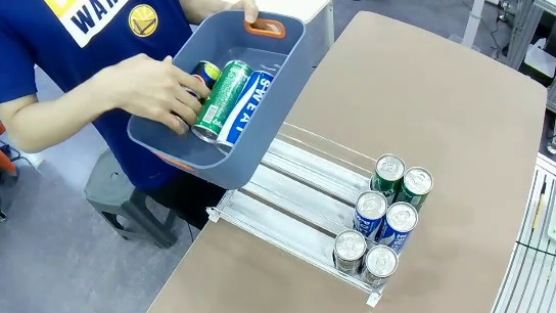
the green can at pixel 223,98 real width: 4.0 centimeters
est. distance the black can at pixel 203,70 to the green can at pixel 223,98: 7.8 centimeters
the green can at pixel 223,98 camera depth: 53.2 centimeters
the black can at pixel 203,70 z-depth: 56.4 centimeters
